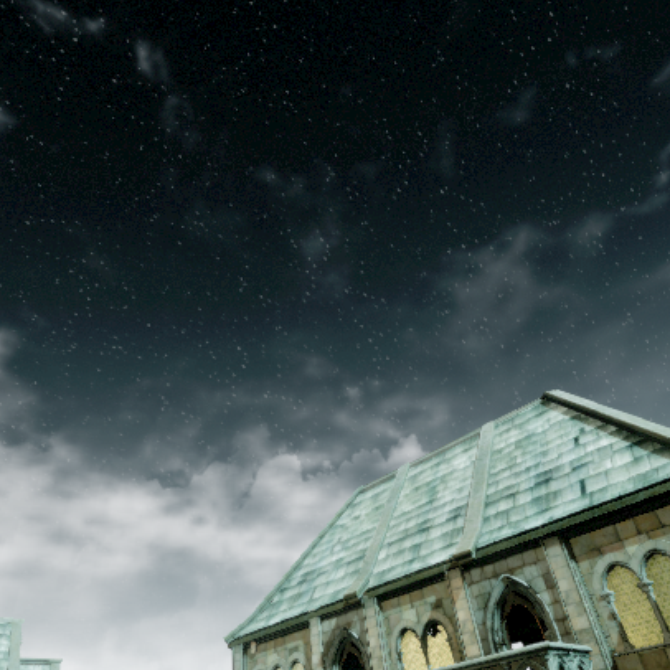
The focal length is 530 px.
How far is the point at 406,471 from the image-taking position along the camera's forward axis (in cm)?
2312

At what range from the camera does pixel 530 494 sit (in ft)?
52.3

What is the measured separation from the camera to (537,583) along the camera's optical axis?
13768mm

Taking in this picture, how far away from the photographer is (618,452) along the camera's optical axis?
1485cm

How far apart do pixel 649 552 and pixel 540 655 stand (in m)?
3.84

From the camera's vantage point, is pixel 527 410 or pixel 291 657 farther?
pixel 527 410

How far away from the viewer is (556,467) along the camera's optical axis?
1617cm

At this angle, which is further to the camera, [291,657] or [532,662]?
[291,657]

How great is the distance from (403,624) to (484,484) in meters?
5.18

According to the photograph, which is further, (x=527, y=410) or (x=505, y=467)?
(x=527, y=410)

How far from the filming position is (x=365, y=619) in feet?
55.4

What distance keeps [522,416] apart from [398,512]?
611 centimetres

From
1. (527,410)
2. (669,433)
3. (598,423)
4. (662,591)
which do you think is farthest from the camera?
(662,591)

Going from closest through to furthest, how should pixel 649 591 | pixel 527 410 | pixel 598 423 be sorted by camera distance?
pixel 649 591 → pixel 598 423 → pixel 527 410

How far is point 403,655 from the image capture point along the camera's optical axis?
15747 mm

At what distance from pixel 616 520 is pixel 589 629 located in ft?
8.78

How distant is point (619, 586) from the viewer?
2344 centimetres

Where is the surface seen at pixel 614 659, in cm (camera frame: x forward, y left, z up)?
(1199, -652, -769)

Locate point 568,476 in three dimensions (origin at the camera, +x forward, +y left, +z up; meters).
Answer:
(15.46, -6.94, -4.37)

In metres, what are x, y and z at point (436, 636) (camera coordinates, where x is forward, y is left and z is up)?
(27.63, -5.46, -16.43)

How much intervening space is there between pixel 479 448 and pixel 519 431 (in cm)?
166

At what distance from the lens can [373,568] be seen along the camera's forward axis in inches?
715

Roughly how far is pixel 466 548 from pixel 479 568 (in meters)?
0.75
